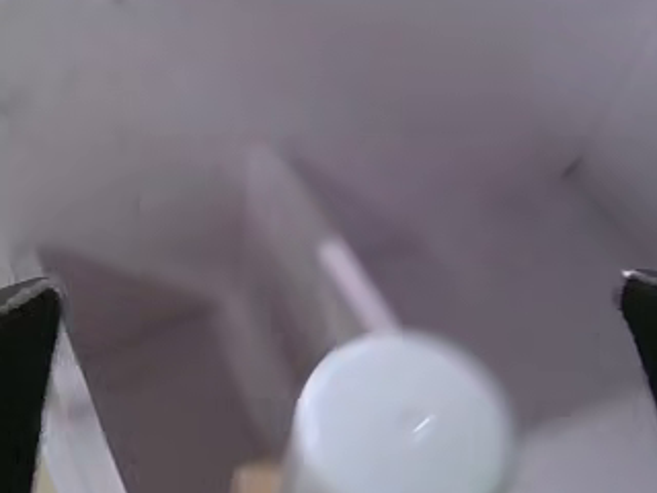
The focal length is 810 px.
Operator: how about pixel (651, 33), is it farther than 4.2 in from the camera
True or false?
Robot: true
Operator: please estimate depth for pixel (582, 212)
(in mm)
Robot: It's about 252 mm away.
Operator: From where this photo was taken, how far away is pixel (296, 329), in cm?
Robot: It's 19.1 cm away.
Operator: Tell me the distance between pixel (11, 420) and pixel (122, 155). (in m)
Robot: About 0.085 m, straight-line.
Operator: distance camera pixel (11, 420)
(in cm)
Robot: Depth: 8.0 cm.
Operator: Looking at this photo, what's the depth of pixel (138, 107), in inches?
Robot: The camera is 5.9 in from pixel (138, 107).
